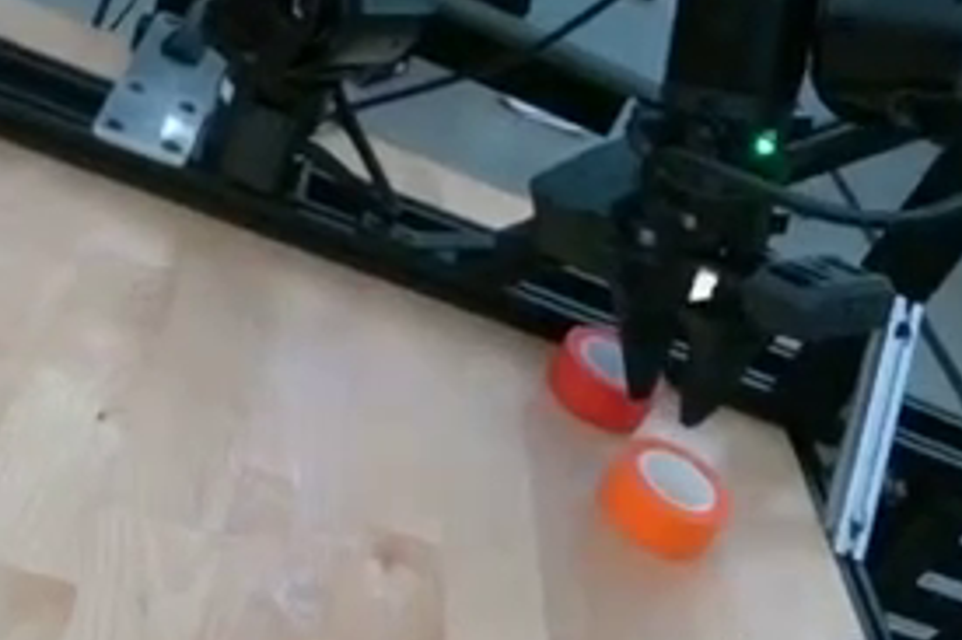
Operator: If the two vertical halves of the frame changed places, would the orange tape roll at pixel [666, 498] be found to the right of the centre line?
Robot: no
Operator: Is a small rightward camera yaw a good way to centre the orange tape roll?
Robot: yes
